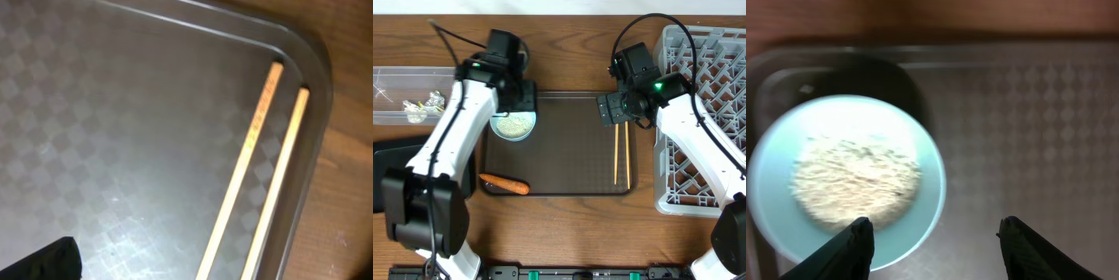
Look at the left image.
Operator: How much left-right adjustment before the fingers are lined up with the chopsticks near column 239, row 173? No need to be exact. Spell it out.
Robot: nine millimetres right
Operator: What forward advance puts the fingertips level with the chopsticks near column 239, row 173? No need to be exact. Spell it out.
Robot: one hundred twenty-nine millimetres
